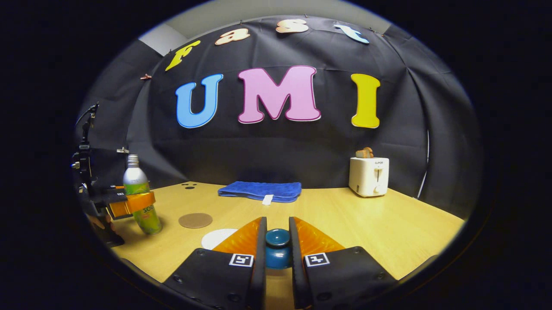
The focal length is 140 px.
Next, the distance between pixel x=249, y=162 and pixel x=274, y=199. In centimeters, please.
Around 27.2 cm.
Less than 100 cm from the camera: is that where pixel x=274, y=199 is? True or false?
True.
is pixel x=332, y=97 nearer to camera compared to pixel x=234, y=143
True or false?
True.
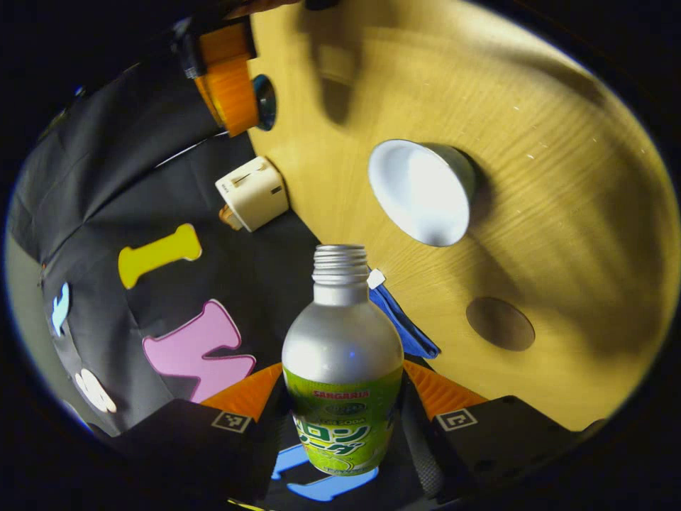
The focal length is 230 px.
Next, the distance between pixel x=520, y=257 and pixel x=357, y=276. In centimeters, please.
Around 16.5 cm.
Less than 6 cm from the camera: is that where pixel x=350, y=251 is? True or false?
False.
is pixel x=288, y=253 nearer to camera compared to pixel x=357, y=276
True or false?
False.
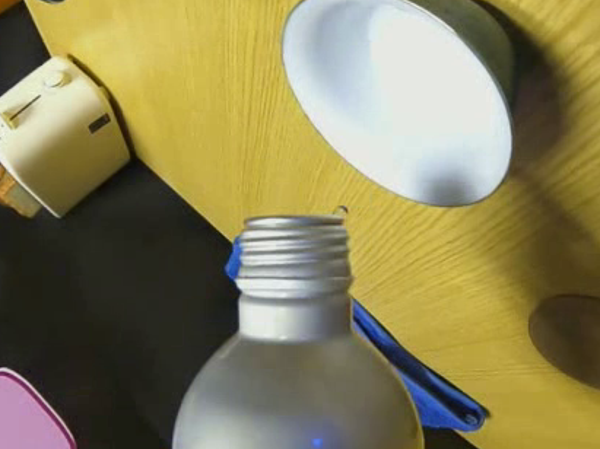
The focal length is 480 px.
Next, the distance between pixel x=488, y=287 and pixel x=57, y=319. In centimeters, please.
Around 51.4 cm.
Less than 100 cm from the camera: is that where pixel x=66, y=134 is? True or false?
True.
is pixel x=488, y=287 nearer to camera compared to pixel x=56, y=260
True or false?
True.
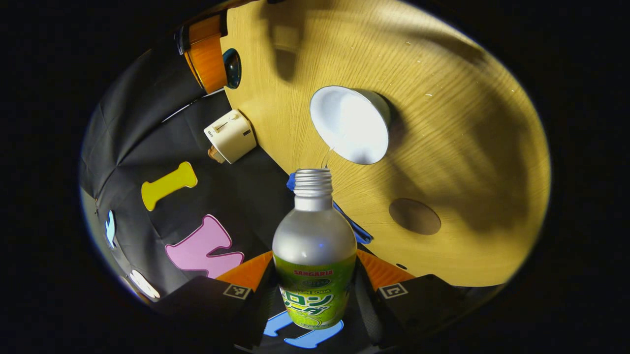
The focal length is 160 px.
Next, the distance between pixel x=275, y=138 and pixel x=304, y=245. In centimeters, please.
Around 44.4 cm.
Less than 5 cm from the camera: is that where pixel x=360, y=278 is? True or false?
False.
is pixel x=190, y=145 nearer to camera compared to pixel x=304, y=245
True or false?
False.
